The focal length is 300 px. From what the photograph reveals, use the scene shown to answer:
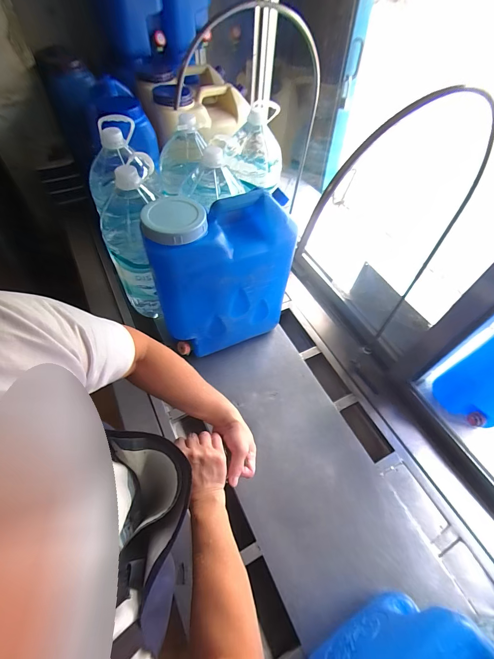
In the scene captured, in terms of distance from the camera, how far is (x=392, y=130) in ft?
4.867

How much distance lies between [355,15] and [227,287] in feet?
3.829

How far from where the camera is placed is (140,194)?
0.653 meters

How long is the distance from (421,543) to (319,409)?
341 millimetres

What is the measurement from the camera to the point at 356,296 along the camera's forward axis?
2.970ft

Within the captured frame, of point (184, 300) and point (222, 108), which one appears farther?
point (222, 108)

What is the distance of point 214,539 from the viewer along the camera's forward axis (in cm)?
41.2

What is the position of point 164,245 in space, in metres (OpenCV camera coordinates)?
(-0.149, -0.150, 0.539)

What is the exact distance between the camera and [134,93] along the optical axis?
2.937ft

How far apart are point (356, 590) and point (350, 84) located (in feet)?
5.163

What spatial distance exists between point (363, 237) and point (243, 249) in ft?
5.916

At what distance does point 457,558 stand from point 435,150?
1832 mm

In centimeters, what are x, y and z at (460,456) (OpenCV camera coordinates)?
(50.2, 30.0, 70.6)

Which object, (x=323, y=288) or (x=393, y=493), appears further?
(x=323, y=288)

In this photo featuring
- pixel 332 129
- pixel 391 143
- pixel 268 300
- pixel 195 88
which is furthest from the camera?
pixel 391 143

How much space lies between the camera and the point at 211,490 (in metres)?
0.471

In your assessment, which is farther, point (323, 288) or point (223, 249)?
point (323, 288)

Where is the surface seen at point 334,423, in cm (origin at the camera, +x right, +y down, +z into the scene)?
(22.5, 24.3, 77.4)

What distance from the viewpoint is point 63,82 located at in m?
0.808

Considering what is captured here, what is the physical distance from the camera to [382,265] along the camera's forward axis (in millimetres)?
2254

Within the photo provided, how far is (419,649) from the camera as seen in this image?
1.292ft

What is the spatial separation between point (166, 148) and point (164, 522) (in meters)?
0.908

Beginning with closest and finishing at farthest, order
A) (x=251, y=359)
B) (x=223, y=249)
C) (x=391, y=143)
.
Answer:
(x=223, y=249)
(x=251, y=359)
(x=391, y=143)
